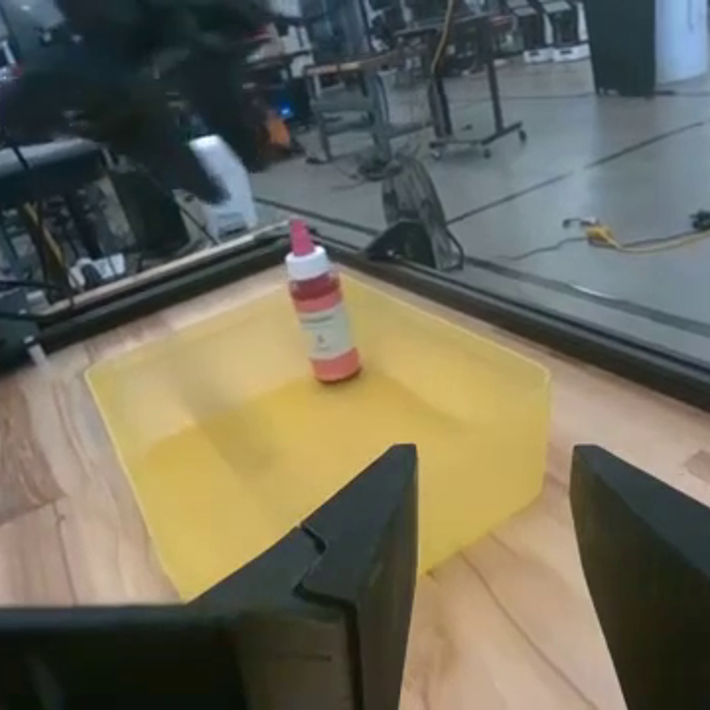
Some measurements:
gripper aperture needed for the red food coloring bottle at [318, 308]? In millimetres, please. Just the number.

34

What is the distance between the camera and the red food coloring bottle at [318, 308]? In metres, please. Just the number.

0.437

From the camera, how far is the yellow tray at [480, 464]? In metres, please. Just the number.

0.282

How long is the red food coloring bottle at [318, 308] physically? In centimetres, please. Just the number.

11.4

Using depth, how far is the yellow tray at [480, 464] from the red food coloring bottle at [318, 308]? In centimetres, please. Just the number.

20.0

